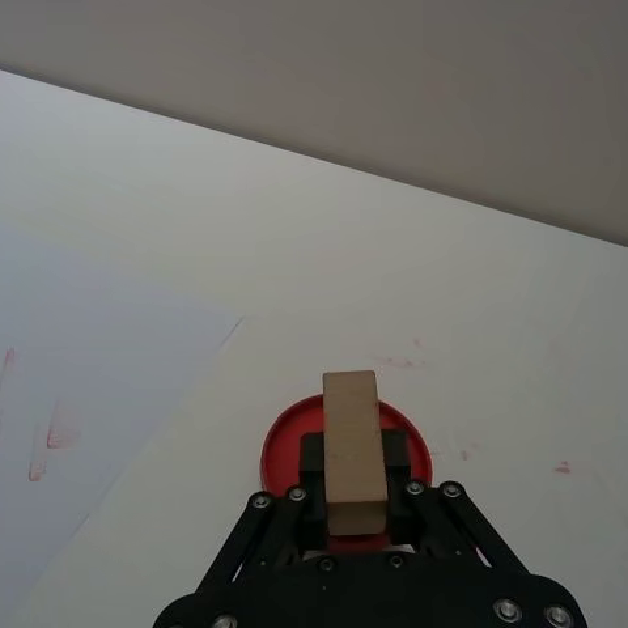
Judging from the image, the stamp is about two inches long.
